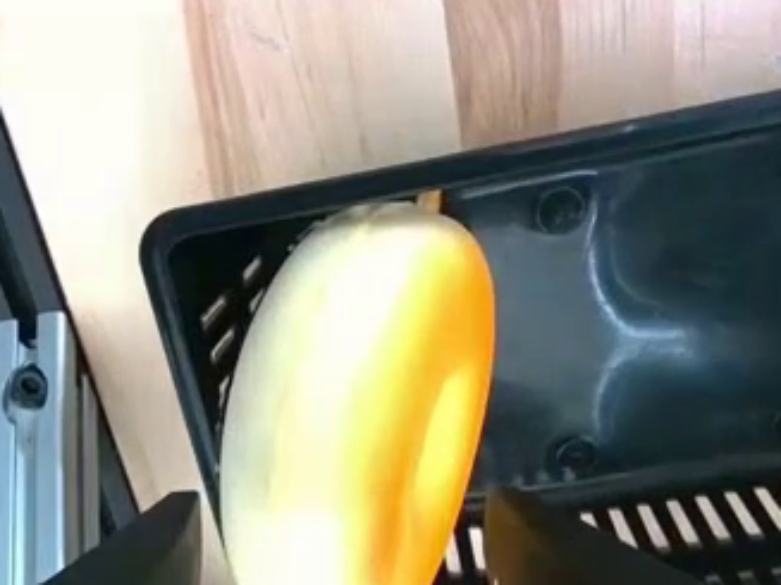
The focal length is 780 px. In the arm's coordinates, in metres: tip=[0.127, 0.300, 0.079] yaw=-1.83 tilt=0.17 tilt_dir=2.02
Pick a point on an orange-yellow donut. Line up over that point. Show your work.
Orange-yellow donut: at (364, 419)
Going straight down, the gripper lands at: (366, 462)
Offset right in the image ≈ -0.001 m
Offset up in the image ≈ 0.006 m
Image right, in the arm's axes = (cos(yaw), sin(yaw)) = (cos(-1.83), sin(-1.83)) = (-0.256, -0.967)
Image up, in the arm's axes = (-sin(yaw), cos(yaw)) = (0.967, -0.256)
Move = offset right × image right + offset up × image up = -0.001 × (-0.256, -0.967) + 0.006 × (0.967, -0.256) = (0.006, -0.001) m
Target = tip + move = (0.127, 0.300) + (0.006, -0.001) = (0.133, 0.299) m
Length of the move = √(0.006² + (-0.001)²) = 0.006 m
Lined up before moving (within 0.02 m)? 0.006 < 0.02, so yes
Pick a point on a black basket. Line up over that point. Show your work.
Black basket: at (720, 335)
Going straight down, the gripper lands at: (366, 462)
Offset right in the image ≈ 0.082 m
Offset up in the image ≈ -0.002 m
Image right, in the arm's axes = (cos(yaw), sin(yaw)) = (cos(-1.83), sin(-1.83)) = (-0.256, -0.967)
Image up, in the arm's axes = (-sin(yaw), cos(yaw)) = (0.967, -0.256)
Move = offset right × image right + offset up × image up = 0.082 × (-0.256, -0.967) + (-0.002) × (0.967, -0.256) = (-0.023, -0.079) m
Target = tip + move = (0.127, 0.300) + (-0.023, -0.079) = (0.104, 0.221) m
Length of the move = √((-0.023)² + (-0.079)²) = 0.082 m
Lined up before moving (within 0.02 m)? 0.082 ≥ 0.02, so no
